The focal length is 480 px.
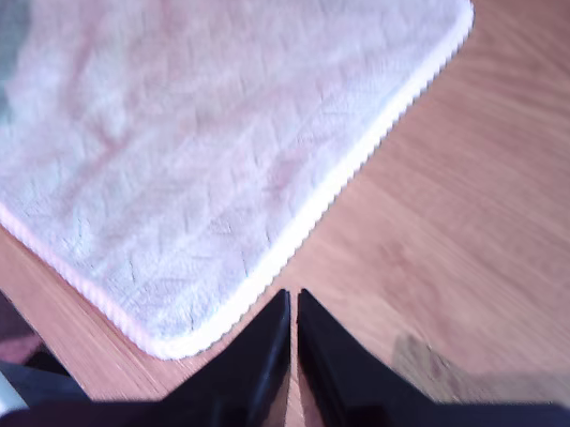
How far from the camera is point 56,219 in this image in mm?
268

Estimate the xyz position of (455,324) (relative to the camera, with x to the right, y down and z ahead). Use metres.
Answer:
(0.079, 0.052, 0.227)

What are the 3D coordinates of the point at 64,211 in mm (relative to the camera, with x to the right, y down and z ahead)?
(-122, -1, 269)

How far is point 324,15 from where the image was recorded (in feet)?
0.971

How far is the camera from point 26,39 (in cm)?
31.6

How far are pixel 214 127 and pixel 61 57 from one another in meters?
0.117

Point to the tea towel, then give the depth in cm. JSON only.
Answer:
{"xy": [181, 136], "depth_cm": 27.7}

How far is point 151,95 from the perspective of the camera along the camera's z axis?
0.950 ft

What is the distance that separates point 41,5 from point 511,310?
0.340m

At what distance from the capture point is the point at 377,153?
261mm

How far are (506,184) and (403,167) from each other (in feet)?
0.169

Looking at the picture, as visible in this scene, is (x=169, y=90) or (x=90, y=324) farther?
(x=169, y=90)

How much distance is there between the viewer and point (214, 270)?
9.79 inches

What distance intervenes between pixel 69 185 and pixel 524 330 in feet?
0.808

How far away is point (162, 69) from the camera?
0.969 ft

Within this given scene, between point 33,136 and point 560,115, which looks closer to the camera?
point 560,115

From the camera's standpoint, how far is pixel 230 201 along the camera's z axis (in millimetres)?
260

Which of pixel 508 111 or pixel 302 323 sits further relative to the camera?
pixel 508 111
